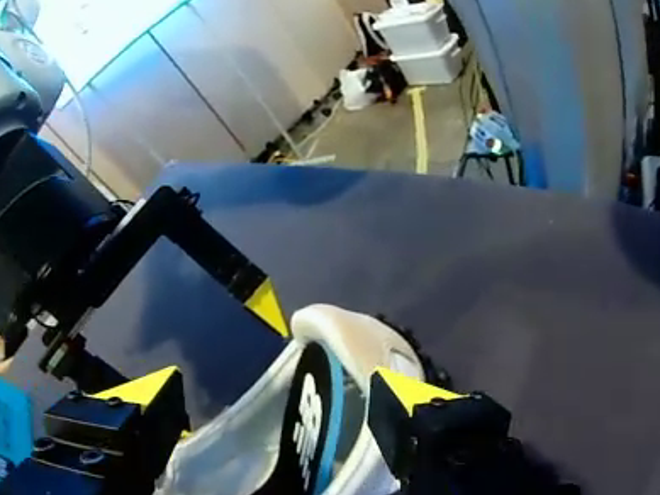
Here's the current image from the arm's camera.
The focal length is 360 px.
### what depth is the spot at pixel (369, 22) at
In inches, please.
92.1 in.

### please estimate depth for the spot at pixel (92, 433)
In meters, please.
0.061 m.

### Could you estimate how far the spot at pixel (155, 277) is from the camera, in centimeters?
52.5 cm.

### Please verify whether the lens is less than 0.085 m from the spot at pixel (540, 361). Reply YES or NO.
NO.

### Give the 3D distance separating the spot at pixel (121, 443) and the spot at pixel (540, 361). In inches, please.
9.4 in.

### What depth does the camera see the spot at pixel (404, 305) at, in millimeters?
289 mm.

